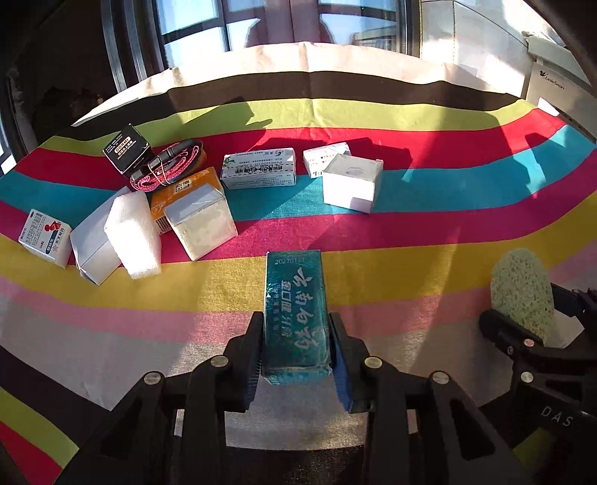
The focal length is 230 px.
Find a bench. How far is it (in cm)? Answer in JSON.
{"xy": [428, 111], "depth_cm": 22.9}
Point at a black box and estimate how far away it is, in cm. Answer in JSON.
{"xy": [126, 149], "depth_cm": 15.5}
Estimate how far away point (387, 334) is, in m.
0.122
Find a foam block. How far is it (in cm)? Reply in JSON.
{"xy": [133, 234], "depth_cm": 13.3}
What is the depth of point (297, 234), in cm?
18.1
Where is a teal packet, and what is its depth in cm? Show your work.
Position in the image: (294, 313)
Opposite edges: (265, 318), (326, 315)
Apparent span = sqrt((326 - 265)^2 + (318 - 315)^2) = 61 px
True span ≈ 2.8 cm
Distance from the camera = focal length * true span / apparent span = 230 * 2.8 / 61 = 10.6 cm
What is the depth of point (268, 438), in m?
0.089
